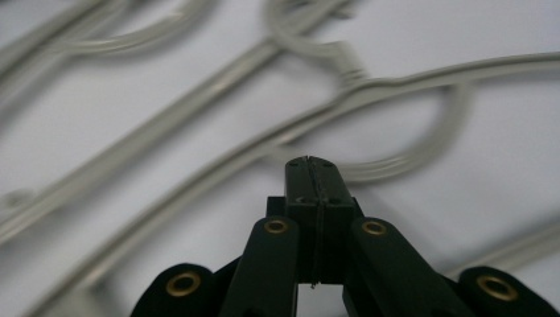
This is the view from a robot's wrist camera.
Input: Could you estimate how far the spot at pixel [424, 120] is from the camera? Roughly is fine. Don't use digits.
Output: Sixteen centimetres
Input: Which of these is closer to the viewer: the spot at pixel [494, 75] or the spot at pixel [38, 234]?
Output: The spot at pixel [38, 234]
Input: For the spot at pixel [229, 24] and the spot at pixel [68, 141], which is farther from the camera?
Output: The spot at pixel [229, 24]
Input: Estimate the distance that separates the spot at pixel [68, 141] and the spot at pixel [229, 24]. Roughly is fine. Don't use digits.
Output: Twelve centimetres
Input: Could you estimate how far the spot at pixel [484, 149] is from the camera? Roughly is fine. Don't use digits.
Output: Fifteen centimetres
